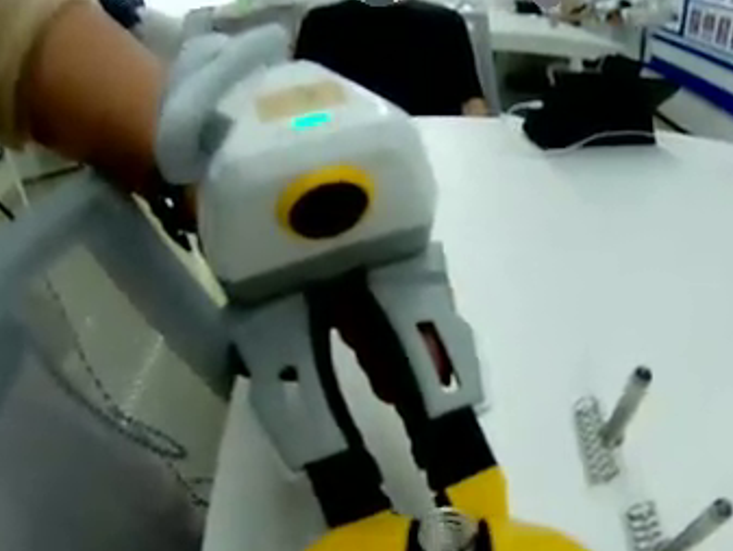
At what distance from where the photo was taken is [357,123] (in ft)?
0.375

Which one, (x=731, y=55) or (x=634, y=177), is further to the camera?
(x=731, y=55)

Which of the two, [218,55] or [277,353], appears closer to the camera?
[218,55]

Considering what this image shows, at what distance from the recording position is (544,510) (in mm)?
200

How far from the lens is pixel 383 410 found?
10.44 inches

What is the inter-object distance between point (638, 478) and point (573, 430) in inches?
1.95

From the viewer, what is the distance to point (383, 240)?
0.149 meters

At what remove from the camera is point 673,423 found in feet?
0.744

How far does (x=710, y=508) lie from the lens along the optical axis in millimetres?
133

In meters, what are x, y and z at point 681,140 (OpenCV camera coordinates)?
(0.541, -0.252, 0.641)

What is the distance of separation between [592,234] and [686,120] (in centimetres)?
354.4

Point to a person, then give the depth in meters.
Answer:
(381, 25), 1.046 meters

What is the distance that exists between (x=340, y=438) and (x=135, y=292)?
0.193 metres

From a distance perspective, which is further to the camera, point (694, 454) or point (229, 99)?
point (694, 454)

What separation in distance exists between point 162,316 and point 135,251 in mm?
46

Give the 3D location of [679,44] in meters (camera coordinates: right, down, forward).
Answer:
(2.409, -1.956, 2.717)

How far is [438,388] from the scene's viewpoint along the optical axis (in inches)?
5.73

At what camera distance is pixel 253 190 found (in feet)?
0.370
